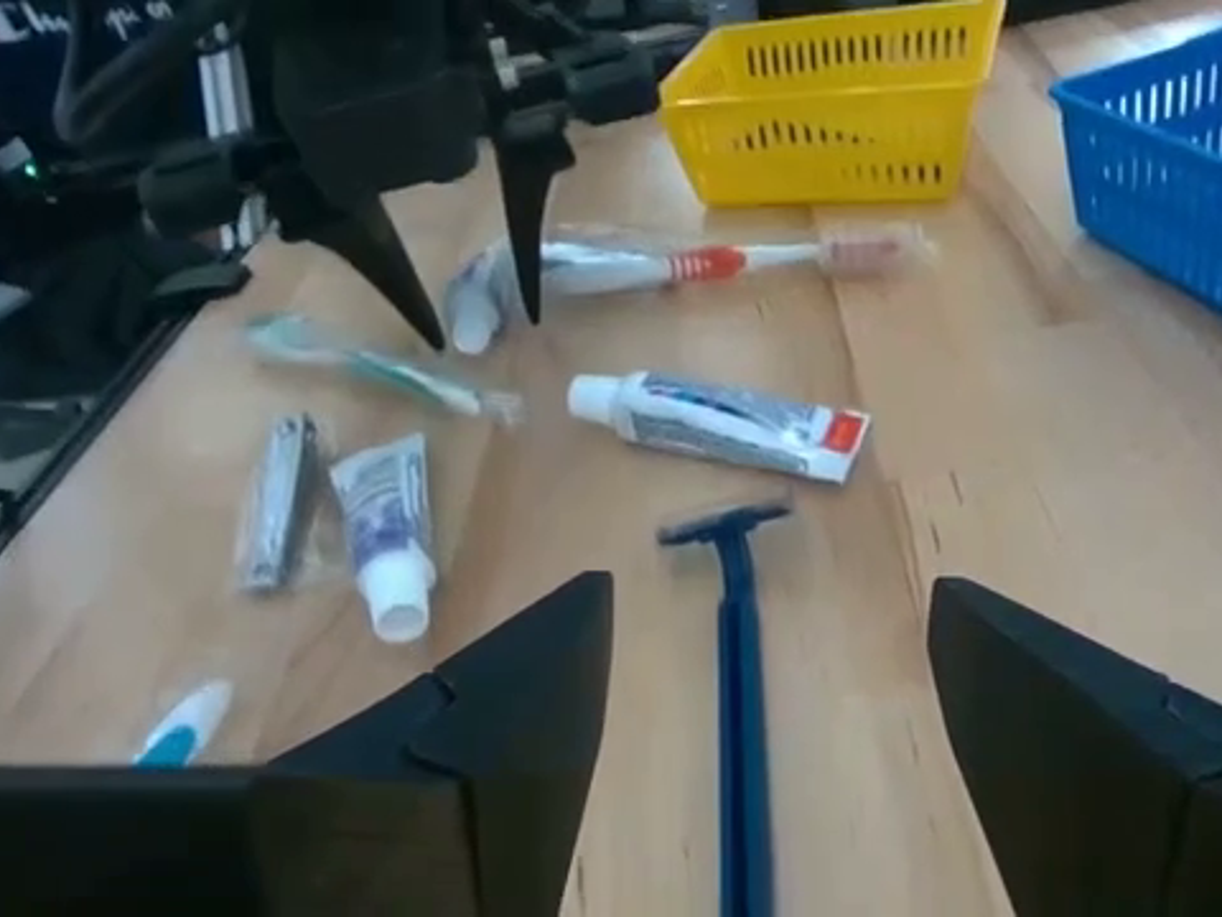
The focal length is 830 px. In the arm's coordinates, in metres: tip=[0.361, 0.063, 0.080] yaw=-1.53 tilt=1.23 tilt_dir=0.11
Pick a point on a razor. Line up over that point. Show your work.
Razor: at (731, 663)
Going straight down, the gripper lands at: (853, 899)
Offset right in the image ≈ -0.024 m
Offset up in the image ≈ 0.057 m
Image right, in the arm's axes = (cos(yaw), sin(yaw)) = (cos(-1.53), sin(-1.53)) = (0.041, -0.999)
Image up, in the arm's axes = (-sin(yaw), cos(yaw)) = (0.999, 0.041)
Move = offset right · image right + offset up · image up = -0.024 · (0.041, -0.999) + 0.057 · (0.999, 0.041) = (0.056, 0.026) m
Target = tip + move = (0.361, 0.063) + (0.056, 0.026) = (0.417, 0.089) m
Length of the move = √(0.056² + 0.026²) = 0.062 m
Lined up before moving (within 0.02 m)? 0.062 ≥ 0.02, so no
